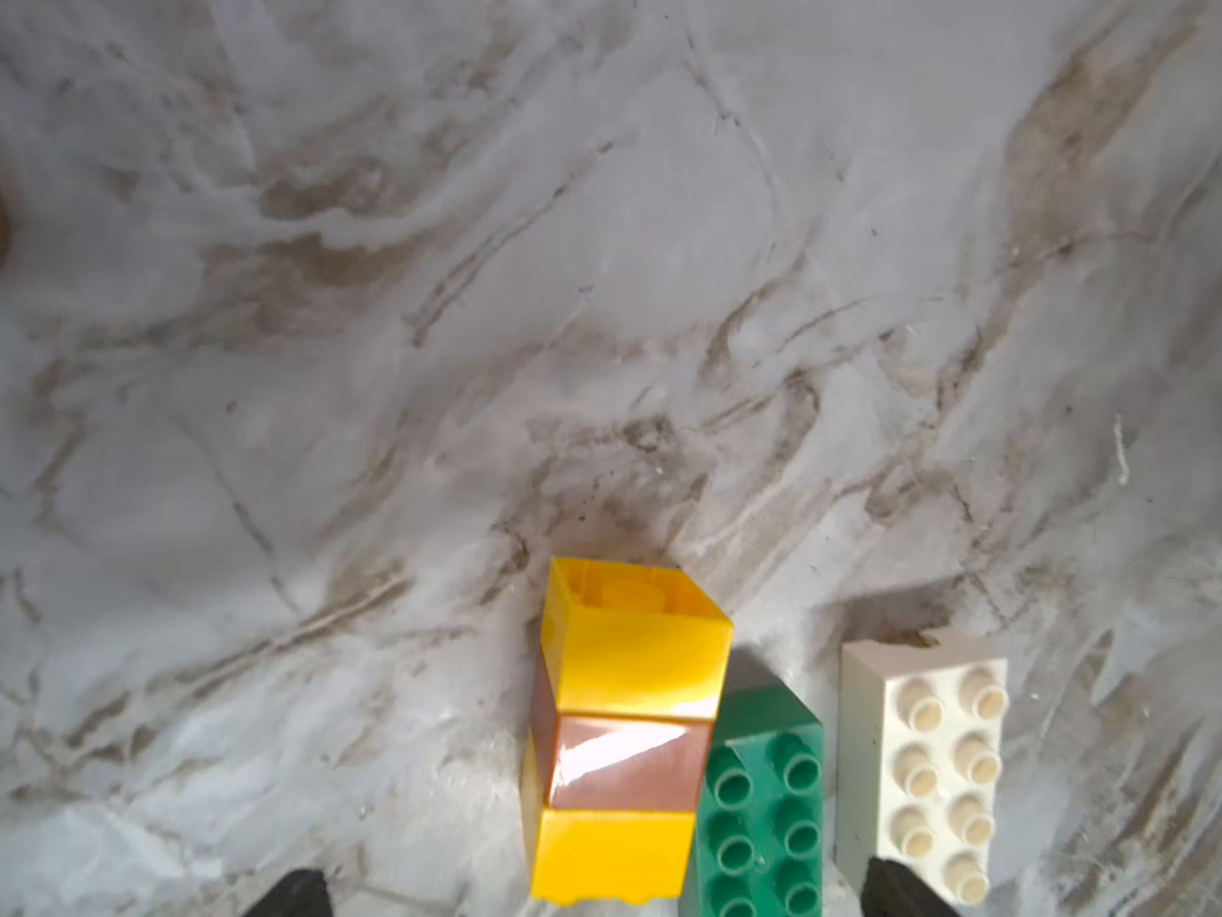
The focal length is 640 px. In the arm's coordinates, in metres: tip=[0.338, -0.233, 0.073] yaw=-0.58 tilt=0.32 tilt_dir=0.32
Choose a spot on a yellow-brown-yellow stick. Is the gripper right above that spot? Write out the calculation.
Yellow-brown-yellow stick: at (622, 731)
Spot straight below the gripper: (564, 776)
Gap right in the image ≈ 0.012 m
Gap up in the image ≈ 0.008 m
Image right, in the arm's axes = (cos(yaw), sin(yaw)) = (cos(-0.58), sin(-0.58)) = (0.836, -0.548)
Image up, in the arm's axes = (-sin(yaw), cos(yaw)) = (0.548, 0.836)
Move = gap right · image right + gap up · image up = 0.012 · (0.836, -0.548) + 0.008 · (0.548, 0.836) = (0.014, 0.000) m
Target = tip + move = (0.338, -0.233) + (0.014, 0.000) = (0.352, -0.233) m
Distance to move = √(0.014² + 0.000²) = 0.014 m
Lined up (within 0.02 m)? 0.014 < 0.02, so yes
